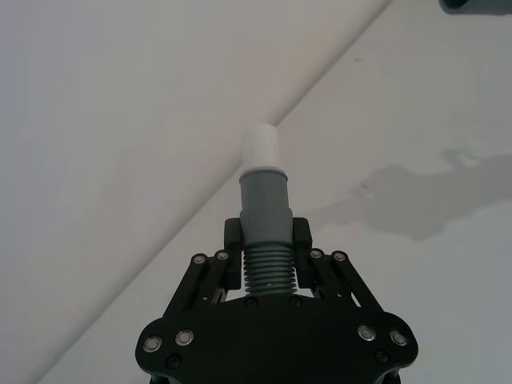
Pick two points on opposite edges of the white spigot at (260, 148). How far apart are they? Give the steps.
True size ≈ 1.9 cm
Edges: (242, 149), (279, 147)
Size in pixels = sqrt((279 - 242)^2 + (149 - 147)^2) = 37 px
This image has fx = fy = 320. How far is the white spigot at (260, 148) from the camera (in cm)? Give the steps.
Distance from the camera = focal length * true size / size in pixels = 320 * 1.9 / 37 = 16.4 cm
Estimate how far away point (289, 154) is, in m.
0.43
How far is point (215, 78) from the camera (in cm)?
38.3
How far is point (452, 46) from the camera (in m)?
0.52
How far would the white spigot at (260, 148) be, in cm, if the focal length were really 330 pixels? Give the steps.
Distance from the camera = focal length * true size / size in pixels = 330 * 1.9 / 37 = 16.9 cm
